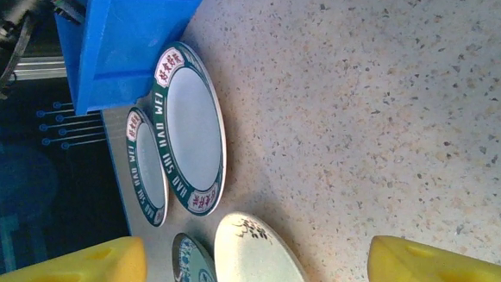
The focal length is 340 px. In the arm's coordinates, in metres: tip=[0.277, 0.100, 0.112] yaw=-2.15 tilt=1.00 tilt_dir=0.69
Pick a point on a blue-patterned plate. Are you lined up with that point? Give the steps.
Blue-patterned plate: pixel (193, 265)
Going straight down, the gripper lands at: (448, 178)
Error right in the image ~ -0.292 m
Error up in the image ~ -0.203 m
Image right, in the arm's axes = (cos(yaw), sin(yaw)) = (cos(-2.15), sin(-2.15)) = (-0.547, -0.837)
Image up, in the arm's axes = (-sin(yaw), cos(yaw)) = (0.837, -0.547)
Move = error right * image right + error up * image up = -0.292 * (-0.547, -0.837) + (-0.203) * (0.837, -0.547) = (-0.010, 0.355) m
Target = tip + move = (0.277, 0.100) + (-0.010, 0.355) = (0.267, 0.455) m
Length of the move = sqrt((-0.010)**2 + 0.355**2) = 0.355 m
Lined up (within 0.02 m)? 0.355 >= 0.02, so no
